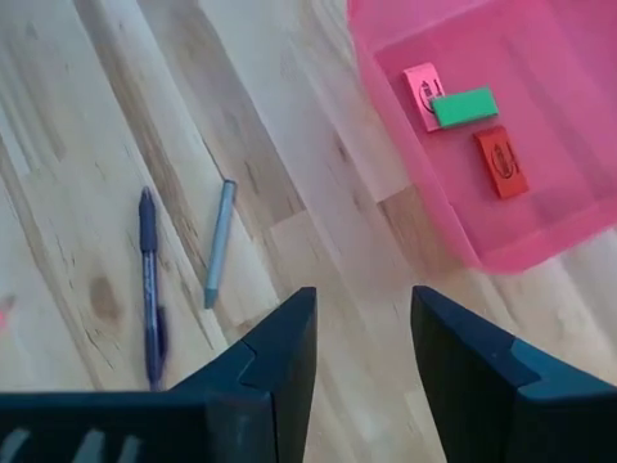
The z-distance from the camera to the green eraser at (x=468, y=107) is 28.4 centimetres.
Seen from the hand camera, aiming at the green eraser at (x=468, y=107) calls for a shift up.
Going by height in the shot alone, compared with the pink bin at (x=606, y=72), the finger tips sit lower.
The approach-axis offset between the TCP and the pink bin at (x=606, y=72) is 22.2 centimetres.
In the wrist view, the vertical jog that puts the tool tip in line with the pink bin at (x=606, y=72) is 5.9 centimetres up.
